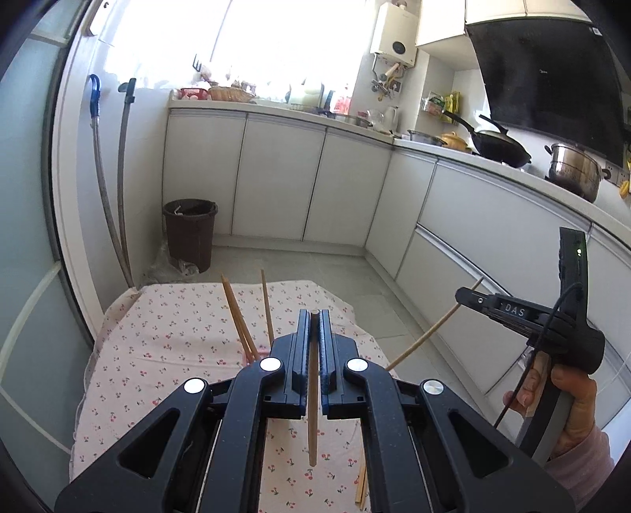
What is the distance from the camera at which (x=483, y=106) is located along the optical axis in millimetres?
1061

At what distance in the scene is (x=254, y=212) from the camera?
122.7 centimetres

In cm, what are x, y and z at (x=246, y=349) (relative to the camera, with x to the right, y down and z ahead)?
(-9.8, 13.0, 31.8)

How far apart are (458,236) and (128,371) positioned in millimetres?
1052

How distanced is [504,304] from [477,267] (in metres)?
0.706

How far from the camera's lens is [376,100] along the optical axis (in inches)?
60.30

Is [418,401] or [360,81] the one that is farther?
[360,81]

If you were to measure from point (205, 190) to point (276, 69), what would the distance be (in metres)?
1.098

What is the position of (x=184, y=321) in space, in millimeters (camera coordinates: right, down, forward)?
(-279, 137, 453)

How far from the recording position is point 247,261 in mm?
1236

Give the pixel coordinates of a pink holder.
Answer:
(245, 359)

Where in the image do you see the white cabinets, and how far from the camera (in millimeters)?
[275, 177], 1164 millimeters

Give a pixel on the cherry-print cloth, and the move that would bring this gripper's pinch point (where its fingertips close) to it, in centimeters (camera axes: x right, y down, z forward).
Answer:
(177, 339), offset (-27.3, 12.7, 27.6)

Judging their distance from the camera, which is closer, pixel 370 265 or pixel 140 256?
pixel 140 256

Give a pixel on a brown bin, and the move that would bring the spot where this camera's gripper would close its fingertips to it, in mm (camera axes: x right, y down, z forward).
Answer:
(190,233), offset (-517, -135, 780)

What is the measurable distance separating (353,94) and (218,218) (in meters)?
1.306

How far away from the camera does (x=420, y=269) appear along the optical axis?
1017 mm

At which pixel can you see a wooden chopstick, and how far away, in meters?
(313, 402), 0.111 meters

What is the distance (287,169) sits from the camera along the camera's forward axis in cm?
115.7

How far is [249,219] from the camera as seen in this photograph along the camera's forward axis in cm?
124.0

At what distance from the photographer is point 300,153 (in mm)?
1132

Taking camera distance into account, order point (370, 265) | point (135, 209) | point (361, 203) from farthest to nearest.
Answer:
point (370, 265) > point (361, 203) > point (135, 209)
